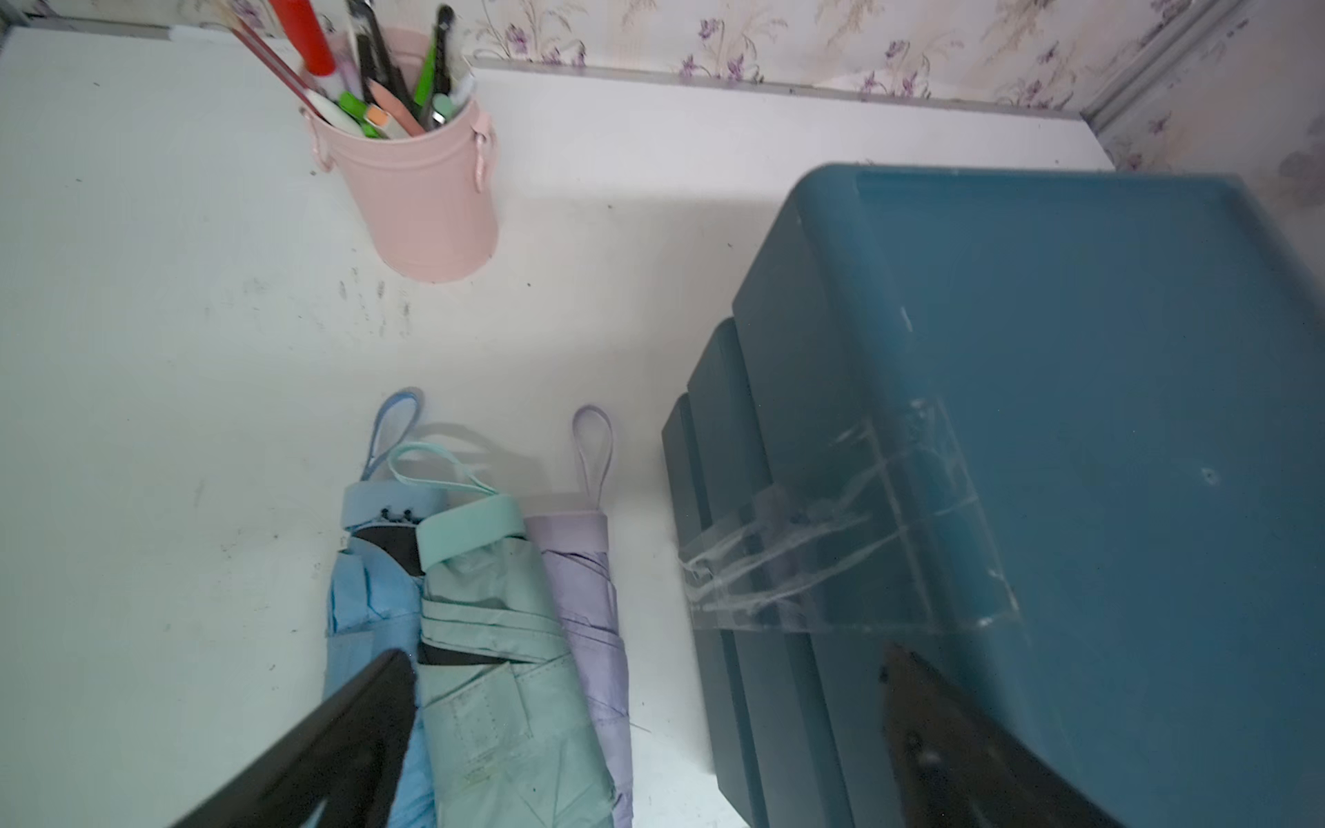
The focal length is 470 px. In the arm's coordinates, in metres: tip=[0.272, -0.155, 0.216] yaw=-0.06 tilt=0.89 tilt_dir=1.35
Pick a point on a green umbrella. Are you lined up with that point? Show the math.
Green umbrella: pixel (494, 644)
Going straight down, the gripper lands at: (590, 641)
Gap right in the picture ≈ -0.047 m
Gap up in the picture ≈ -0.001 m
Picture right, in the arm's axes = (cos(yaw), sin(yaw)) = (cos(-0.06), sin(-0.06)) = (0.998, -0.060)
Picture up, in the arm's axes = (-sin(yaw), cos(yaw)) = (0.060, 0.998)
Move = gap right · picture right + gap up · picture up = -0.047 · (0.998, -0.060) + (-0.001) · (0.060, 0.998) = (-0.047, 0.002) m
New position = tip + move = (0.272, -0.155) + (-0.047, 0.002) = (0.225, -0.153) m
Length of the move = √((-0.047)² + 0.002²) = 0.047 m
Lined up (within 0.02 m)? 0.047 ≥ 0.02, so no
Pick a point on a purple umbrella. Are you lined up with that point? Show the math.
Purple umbrella: pixel (588, 610)
Going straight down, the gripper lands at: (590, 641)
Gap right in the picture ≈ -0.001 m
Gap up in the picture ≈ 0.015 m
Picture right, in the arm's axes = (cos(yaw), sin(yaw)) = (cos(-0.06), sin(-0.06)) = (0.998, -0.060)
Picture up, in the arm's axes = (-sin(yaw), cos(yaw)) = (0.060, 0.998)
Move = gap right · picture right + gap up · picture up = -0.001 · (0.998, -0.060) + 0.015 · (0.060, 0.998) = (0.000, 0.015) m
New position = tip + move = (0.272, -0.155) + (0.000, 0.015) = (0.272, -0.140) m
Length of the move = √(0.000² + 0.015²) = 0.015 m
Lined up (within 0.02 m)? 0.015 < 0.02, so yes
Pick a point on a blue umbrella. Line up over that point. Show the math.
Blue umbrella: pixel (365, 610)
Going straight down, the gripper lands at: (590, 641)
Gap right in the picture ≈ -0.113 m
Gap up in the picture ≈ 0.014 m
Picture right, in the arm's axes = (cos(yaw), sin(yaw)) = (cos(-0.06), sin(-0.06)) = (0.998, -0.060)
Picture up, in the arm's axes = (-sin(yaw), cos(yaw)) = (0.060, 0.998)
Move = gap right · picture right + gap up · picture up = -0.113 · (0.998, -0.060) + 0.014 · (0.060, 0.998) = (-0.112, 0.021) m
New position = tip + move = (0.272, -0.155) + (-0.112, 0.021) = (0.160, -0.134) m
Length of the move = √((-0.112)² + 0.021²) = 0.114 m
Lined up to begin with (within 0.02 m)? 0.114 ≥ 0.02, so no
